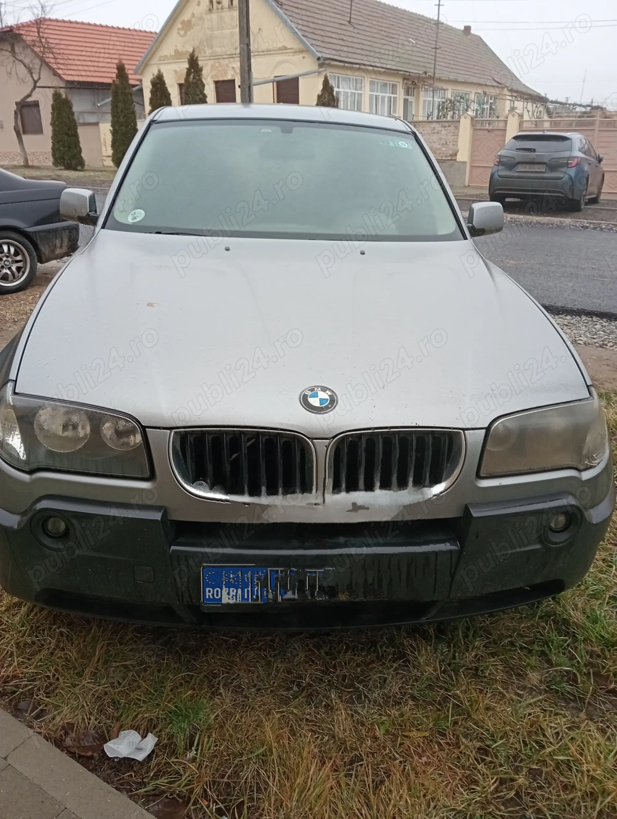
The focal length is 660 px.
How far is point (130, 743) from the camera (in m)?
1.696
